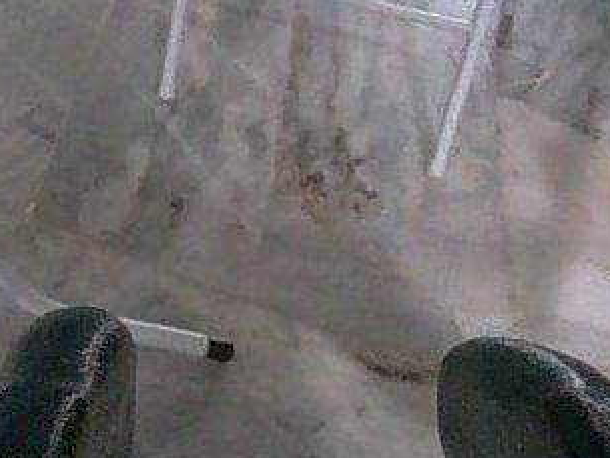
**Find out if pixel (55, 189) is farther than 0.56 m from the camera
A) No
B) Yes**
B

**Pixel (181, 292) vs pixel (400, 147), which is nearer the lens?
A) pixel (400, 147)
B) pixel (181, 292)**
B

**what is distance between pixel (55, 189) and pixel (181, 292)
A) 0.22 m
B) 0.33 m**
A

**Not the pixel distance, the real one: how far is pixel (400, 147) from pixel (23, 217)?
A) 0.31 m
B) 0.13 m
C) 0.49 m
D) 0.20 m**
C

**For this photo, is pixel (155, 53) or pixel (41, 181) closer to the camera?
A) pixel (41, 181)
B) pixel (155, 53)**
A

